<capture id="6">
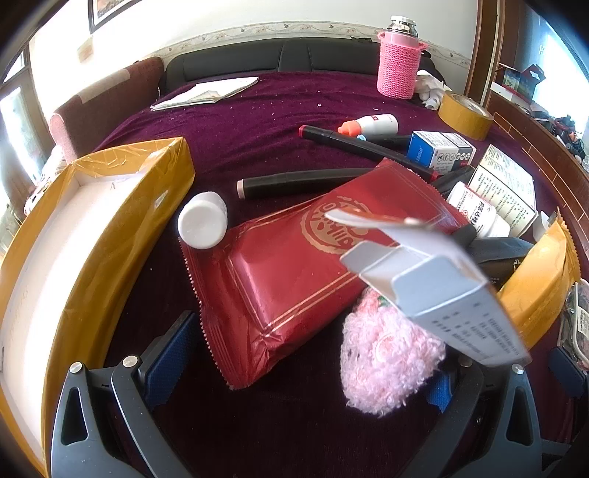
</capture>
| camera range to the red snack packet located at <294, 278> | 10 cm |
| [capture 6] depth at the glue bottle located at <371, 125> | 20 cm |
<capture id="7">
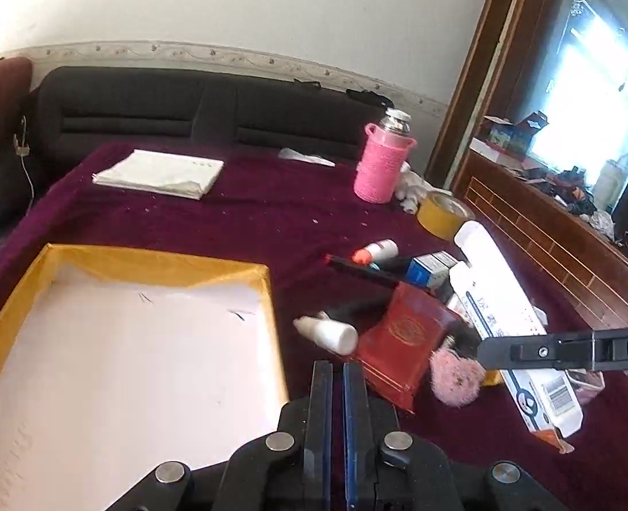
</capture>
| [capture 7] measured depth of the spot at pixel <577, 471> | 22 cm |
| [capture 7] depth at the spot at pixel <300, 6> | 138 cm |
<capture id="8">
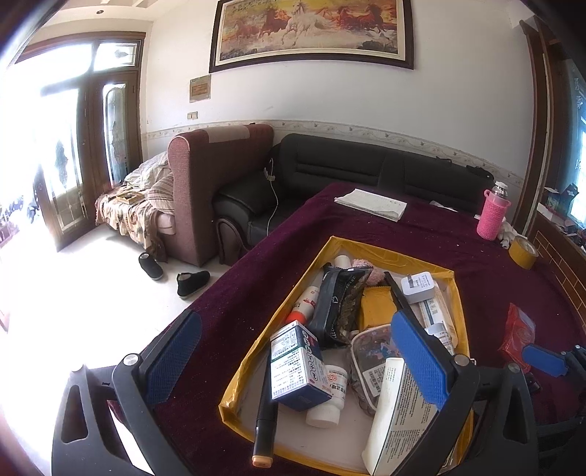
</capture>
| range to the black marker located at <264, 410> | 13 cm |
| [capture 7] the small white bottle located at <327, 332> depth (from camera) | 29 cm |
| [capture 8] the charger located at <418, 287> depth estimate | 28 cm |
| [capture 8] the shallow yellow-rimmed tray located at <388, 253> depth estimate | 33 cm |
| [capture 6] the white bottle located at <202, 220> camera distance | 11 cm |
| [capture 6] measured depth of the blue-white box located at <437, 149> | 16 cm |
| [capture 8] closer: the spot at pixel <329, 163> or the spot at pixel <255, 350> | the spot at pixel <255, 350> |
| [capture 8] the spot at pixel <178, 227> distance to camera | 132 cm |
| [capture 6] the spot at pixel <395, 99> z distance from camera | 33 cm |
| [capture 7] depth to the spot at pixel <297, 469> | 7 cm |
